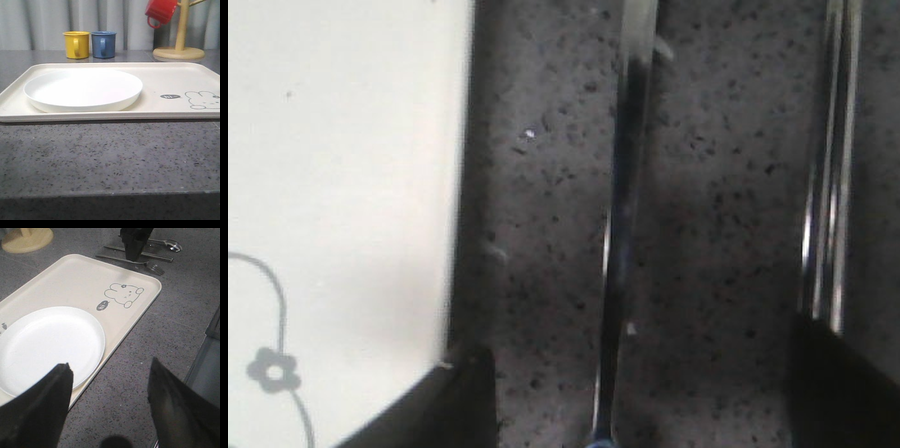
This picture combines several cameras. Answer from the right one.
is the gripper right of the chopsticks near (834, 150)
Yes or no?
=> no
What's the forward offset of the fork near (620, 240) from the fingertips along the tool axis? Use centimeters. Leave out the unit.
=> 4.5
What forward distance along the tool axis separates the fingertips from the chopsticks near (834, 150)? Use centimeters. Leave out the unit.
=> 5.4
